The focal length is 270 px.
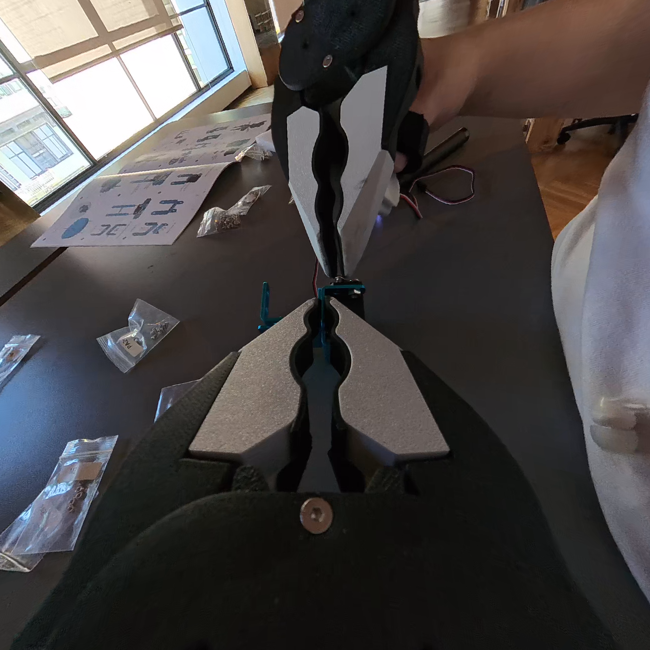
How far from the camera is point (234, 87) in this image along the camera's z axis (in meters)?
4.621

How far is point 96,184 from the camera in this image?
481mm

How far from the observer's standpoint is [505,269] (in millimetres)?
208

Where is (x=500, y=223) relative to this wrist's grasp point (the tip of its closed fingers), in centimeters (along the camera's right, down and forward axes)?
(15.4, -7.4, 8.5)

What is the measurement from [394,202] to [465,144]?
240 mm

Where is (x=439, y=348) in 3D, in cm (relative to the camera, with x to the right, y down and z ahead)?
(7.6, 1.5, 18.2)

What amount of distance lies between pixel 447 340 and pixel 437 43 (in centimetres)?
20.0

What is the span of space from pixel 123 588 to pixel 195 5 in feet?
22.214

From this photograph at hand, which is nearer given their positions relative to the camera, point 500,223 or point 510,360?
point 510,360

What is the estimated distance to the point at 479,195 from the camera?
26.6 centimetres

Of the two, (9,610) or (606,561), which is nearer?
(606,561)

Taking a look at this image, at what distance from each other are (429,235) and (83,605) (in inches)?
10.78

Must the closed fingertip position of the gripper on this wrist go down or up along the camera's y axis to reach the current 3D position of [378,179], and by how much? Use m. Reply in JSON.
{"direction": "up", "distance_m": 0.059}

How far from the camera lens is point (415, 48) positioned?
0.126 m

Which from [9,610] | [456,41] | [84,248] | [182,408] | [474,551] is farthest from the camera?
[84,248]

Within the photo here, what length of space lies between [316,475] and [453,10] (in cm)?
681.5

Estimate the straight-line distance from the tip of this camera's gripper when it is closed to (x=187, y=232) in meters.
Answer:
0.280

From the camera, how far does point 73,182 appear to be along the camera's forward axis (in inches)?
116.57

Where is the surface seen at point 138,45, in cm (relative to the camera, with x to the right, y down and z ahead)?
(-237.8, -355.9, 347.3)

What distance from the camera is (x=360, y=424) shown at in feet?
0.232

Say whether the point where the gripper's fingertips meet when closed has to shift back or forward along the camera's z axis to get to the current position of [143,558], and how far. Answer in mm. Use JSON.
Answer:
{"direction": "back", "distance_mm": 108}

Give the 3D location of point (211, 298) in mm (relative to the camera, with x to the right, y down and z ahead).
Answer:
(-108, -25, 260)

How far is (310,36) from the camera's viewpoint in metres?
0.153

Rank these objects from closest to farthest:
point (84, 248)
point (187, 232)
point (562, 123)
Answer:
point (187, 232) < point (84, 248) < point (562, 123)

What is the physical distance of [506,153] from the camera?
29.8 cm

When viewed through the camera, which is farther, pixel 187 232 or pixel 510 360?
pixel 187 232

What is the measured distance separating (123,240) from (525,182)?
478 mm
